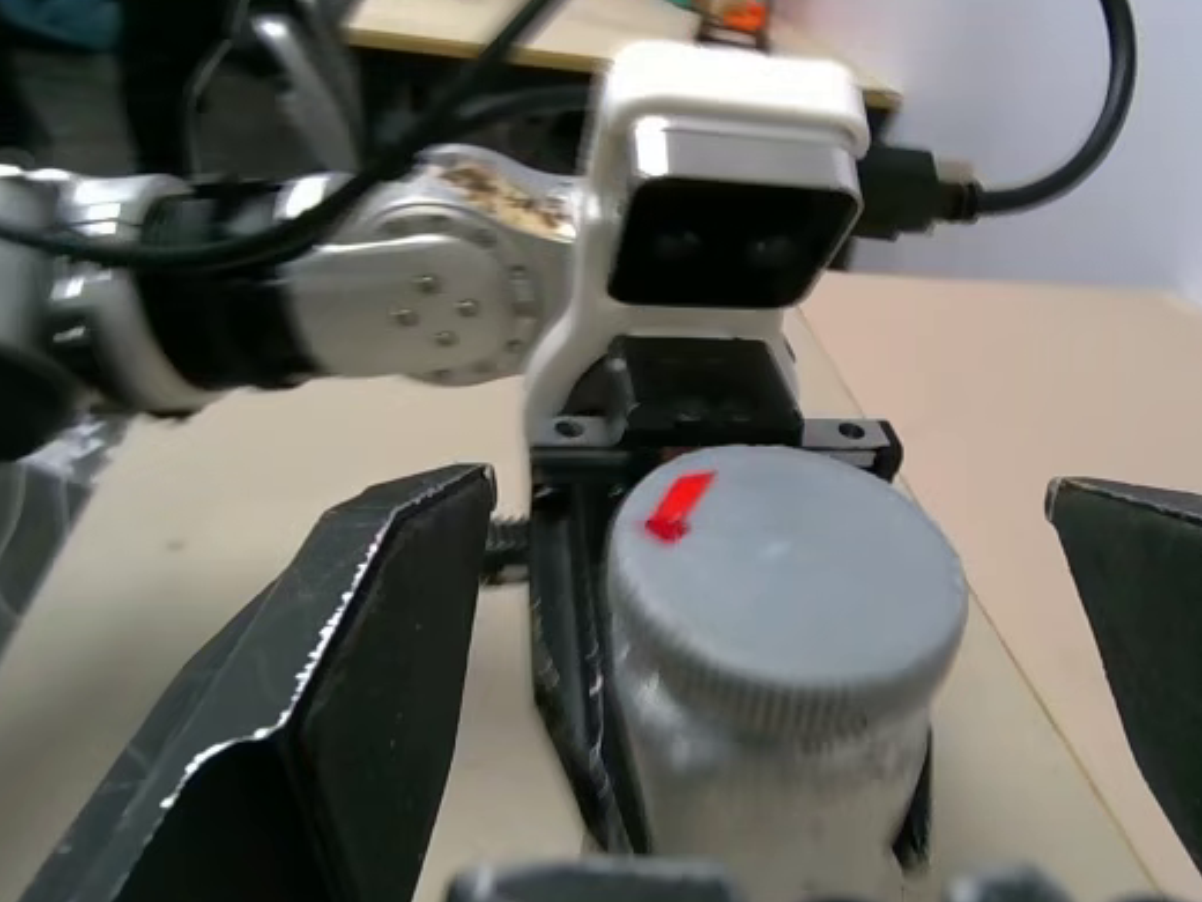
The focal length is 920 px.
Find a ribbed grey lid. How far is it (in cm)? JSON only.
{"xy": [803, 611], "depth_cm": 10.7}
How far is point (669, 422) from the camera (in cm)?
16.5
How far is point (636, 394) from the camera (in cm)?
17.0
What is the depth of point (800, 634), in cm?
10.4
